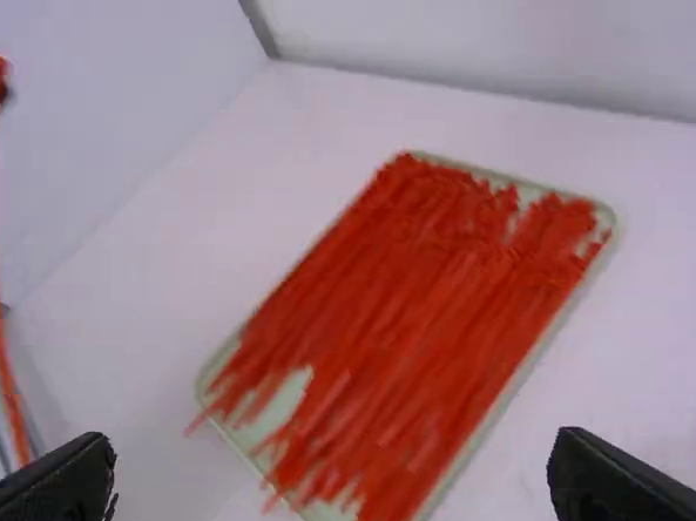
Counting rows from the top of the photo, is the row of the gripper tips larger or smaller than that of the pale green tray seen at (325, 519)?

smaller

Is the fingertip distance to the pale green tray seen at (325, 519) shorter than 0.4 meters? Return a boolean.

true

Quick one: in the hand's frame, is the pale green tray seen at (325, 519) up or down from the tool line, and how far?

down: 0.249 meters

